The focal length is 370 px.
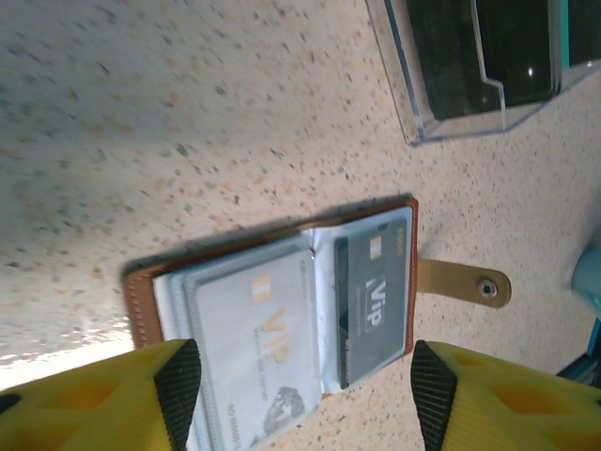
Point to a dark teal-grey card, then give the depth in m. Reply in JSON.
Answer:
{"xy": [371, 305], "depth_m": 0.196}

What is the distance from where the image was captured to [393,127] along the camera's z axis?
7.59 inches

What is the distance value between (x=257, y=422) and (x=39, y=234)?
11.9cm

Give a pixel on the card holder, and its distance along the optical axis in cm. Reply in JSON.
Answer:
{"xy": [141, 305], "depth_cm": 13.2}

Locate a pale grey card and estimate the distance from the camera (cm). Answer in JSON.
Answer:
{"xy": [249, 343], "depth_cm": 15.3}

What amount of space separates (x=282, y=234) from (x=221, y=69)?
2.81 inches

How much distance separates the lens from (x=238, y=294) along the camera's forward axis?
145 millimetres

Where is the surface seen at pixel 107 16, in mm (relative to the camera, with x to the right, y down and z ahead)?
(-59, -64, 111)

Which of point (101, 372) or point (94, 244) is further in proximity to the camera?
point (94, 244)

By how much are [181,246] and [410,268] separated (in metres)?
0.134

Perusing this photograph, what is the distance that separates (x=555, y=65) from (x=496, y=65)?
2.3 cm

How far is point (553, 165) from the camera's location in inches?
12.46

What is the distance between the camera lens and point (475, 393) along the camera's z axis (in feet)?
0.207

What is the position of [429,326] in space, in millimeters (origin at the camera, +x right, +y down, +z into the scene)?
(92, 72, 258)

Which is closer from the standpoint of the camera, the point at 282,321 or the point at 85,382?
the point at 85,382

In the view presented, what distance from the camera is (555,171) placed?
32.2 cm

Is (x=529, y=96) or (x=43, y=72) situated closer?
(x=43, y=72)

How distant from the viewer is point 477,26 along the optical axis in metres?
0.155

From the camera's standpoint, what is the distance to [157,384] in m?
0.068

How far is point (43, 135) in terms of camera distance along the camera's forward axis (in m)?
0.108
